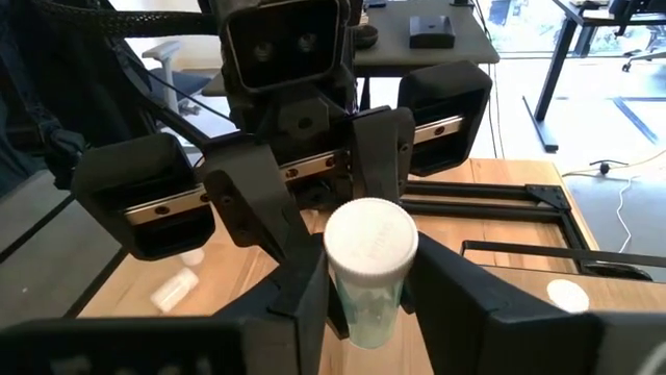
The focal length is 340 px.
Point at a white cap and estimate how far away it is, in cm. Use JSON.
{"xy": [370, 233], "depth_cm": 9.3}
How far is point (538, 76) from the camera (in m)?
2.93
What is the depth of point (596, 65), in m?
3.05
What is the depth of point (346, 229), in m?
0.09
